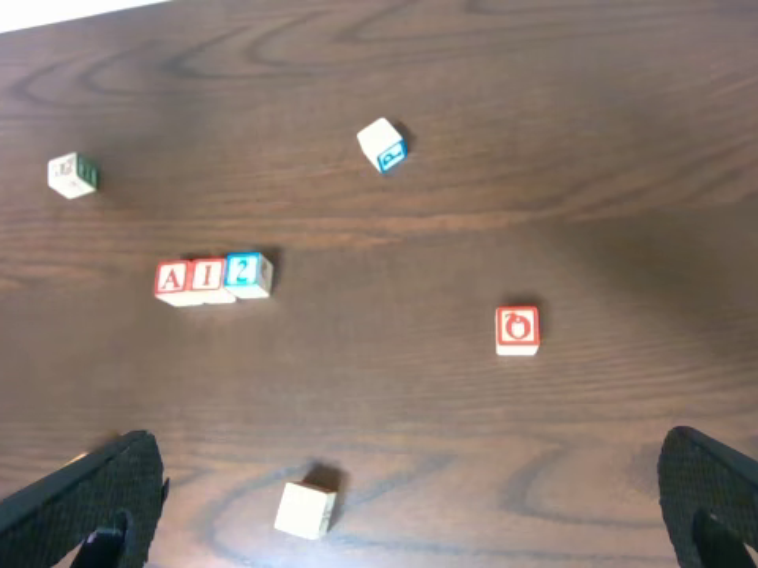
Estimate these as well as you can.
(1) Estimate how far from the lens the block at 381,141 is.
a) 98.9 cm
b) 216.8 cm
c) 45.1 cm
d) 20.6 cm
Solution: c)
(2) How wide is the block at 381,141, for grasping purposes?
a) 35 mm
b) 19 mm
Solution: a)
